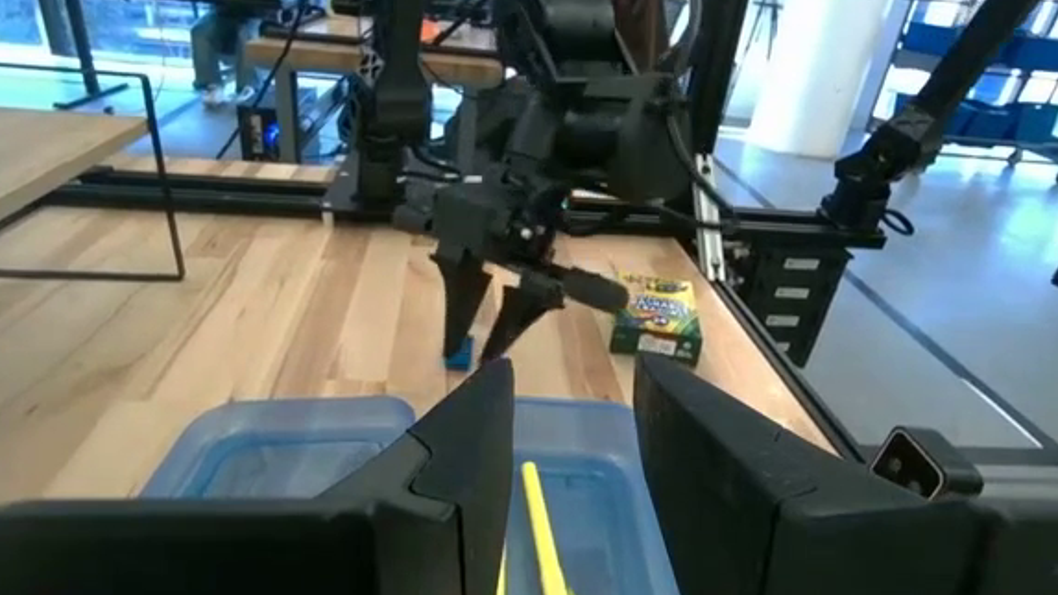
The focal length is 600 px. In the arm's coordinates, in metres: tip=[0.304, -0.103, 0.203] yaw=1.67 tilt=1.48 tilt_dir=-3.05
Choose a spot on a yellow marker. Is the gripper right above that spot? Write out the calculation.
Yellow marker: pixel (541, 529)
Where the gripper would land: below the picture
Error right in the picture ≈ 0.027 m
Error up in the picture ≈ 0.148 m
Picture right, in the arm's axes = (cos(yaw), sin(yaw)) = (cos(1.67), sin(1.67)) = (-0.099, 0.995)
Picture up, in the arm's axes = (-sin(yaw), cos(yaw)) = (-0.995, -0.099)
Move = error right × picture right + error up × picture up = 0.027 × (-0.099, 0.995) + 0.148 × (-0.995, -0.099) = (-0.150, 0.012) m
Target = tip + move = (0.304, -0.103) + (-0.150, 0.012) = (0.154, -0.091) m
Length of the move = √((-0.150)² + 0.012²) = 0.150 m
Lined up (within 0.02 m)? 0.150 ≥ 0.02, so no
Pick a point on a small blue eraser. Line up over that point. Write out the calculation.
Small blue eraser: pixel (468, 342)
Where the gripper would land: below the picture
Error right in the picture ≈ -0.028 m
Error up in the picture ≈ 0.321 m
Picture right, in the arm's axes = (cos(yaw), sin(yaw)) = (cos(1.67), sin(1.67)) = (-0.099, 0.995)
Picture up, in the arm's axes = (-sin(yaw), cos(yaw)) = (-0.995, -0.099)
Move = error right × picture right + error up × picture up = -0.028 × (-0.099, 0.995) + 0.321 × (-0.995, -0.099) = (-0.317, -0.060) m
Target = tip + move = (0.304, -0.103) + (-0.317, -0.060) = (-0.013, -0.163) m
Length of the move = √((-0.317)² + (-0.060)²) = 0.323 m
Lined up before moving (within 0.02 m)? 0.323 ≥ 0.02, so no
